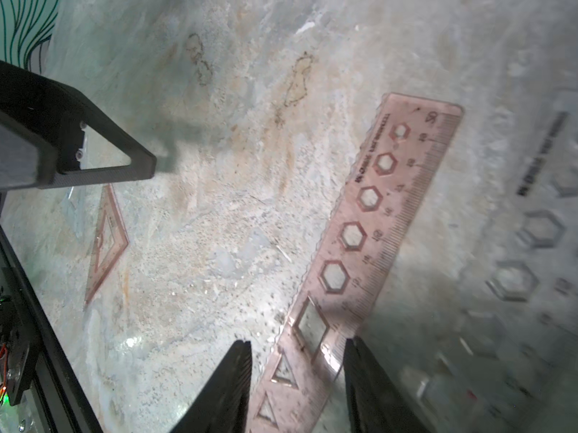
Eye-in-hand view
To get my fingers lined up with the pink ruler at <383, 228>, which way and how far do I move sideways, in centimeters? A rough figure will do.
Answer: right 4
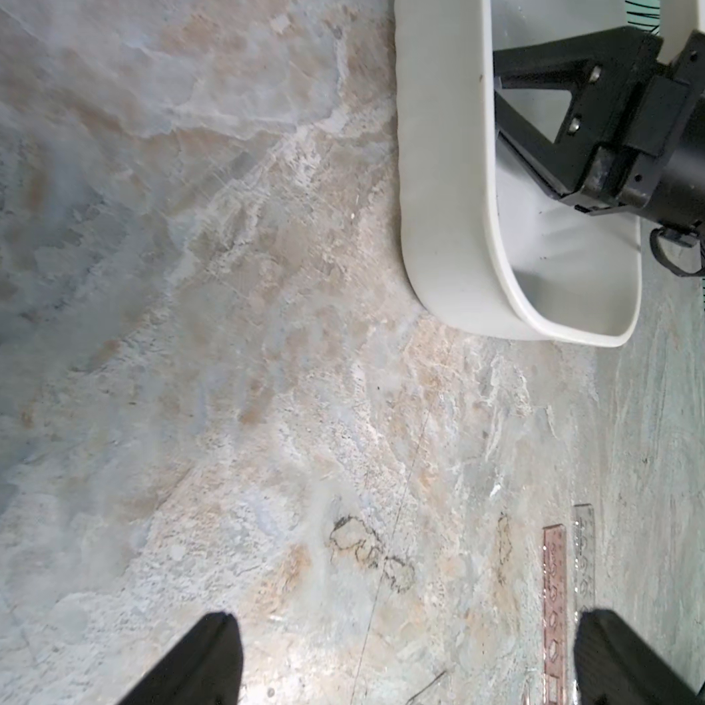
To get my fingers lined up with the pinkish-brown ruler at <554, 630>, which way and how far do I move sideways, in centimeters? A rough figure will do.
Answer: right 10
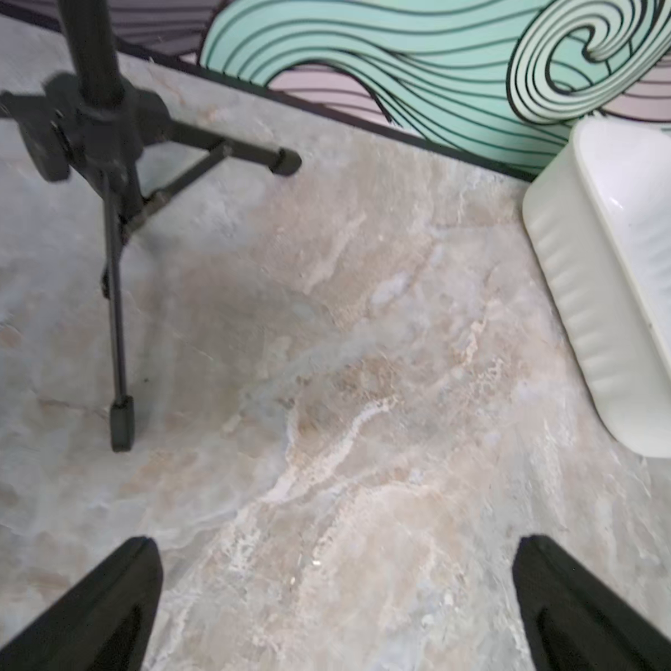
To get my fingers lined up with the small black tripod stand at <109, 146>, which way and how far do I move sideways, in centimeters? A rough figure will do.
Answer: left 9
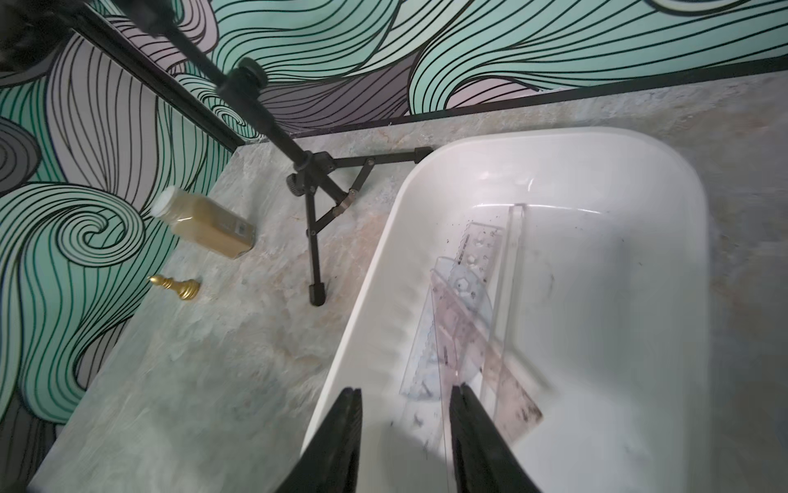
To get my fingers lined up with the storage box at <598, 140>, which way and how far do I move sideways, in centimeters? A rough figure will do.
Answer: right 12
